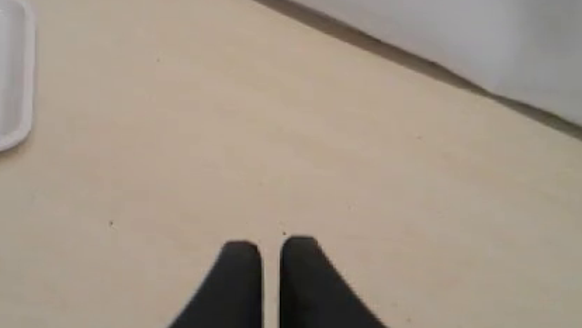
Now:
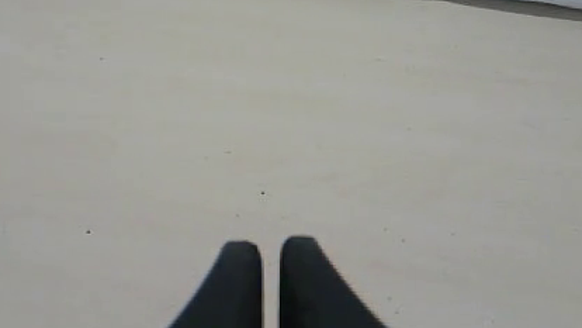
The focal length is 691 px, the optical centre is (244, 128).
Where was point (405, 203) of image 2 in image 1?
[418, 284]
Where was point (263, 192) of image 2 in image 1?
[285, 234]
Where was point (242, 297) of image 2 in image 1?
on the gripper
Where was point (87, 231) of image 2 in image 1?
[111, 223]
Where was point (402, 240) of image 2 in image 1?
[409, 319]
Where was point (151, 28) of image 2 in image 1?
[212, 47]
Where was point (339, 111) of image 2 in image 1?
[373, 177]
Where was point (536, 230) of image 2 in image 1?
out of view
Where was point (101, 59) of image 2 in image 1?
[159, 63]
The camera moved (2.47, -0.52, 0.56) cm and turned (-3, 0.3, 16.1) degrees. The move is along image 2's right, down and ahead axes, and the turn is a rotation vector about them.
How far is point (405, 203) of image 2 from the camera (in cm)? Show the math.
In image 1: (418, 284)
Lens distortion: small
With the camera's turn undone = (418, 284) rotated by (3, -0.3, -16.1) degrees = (444, 194)
Shift in x = 444 − 405 = 39 px
Pixels from centre = 444 − 244 = 200 px
Depth = (focal length × move right − pixels from centre × move ahead) / shift = (691 × 2.47 − 200 × 0.56) / 39 = (1706.77 − 112) / 39 = 1594.77 / 39 = 40.9 cm
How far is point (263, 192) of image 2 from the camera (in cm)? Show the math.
In image 1: (285, 234)
Lens distortion: small
With the camera's turn undone = (285, 234) rotated by (3, -0.3, -16.1) degrees = (304, 183)
Shift in x = 304 − 263 = 41 px
Pixels from centre = 304 − 244 = 60 px
Depth = (focal length × move right − pixels from centre × move ahead) / shift = (691 × 2.47 − 60 × 0.56) / 41 = (1706.77 − 33.6) / 41 = 1673.17 / 41 = 40.8 cm
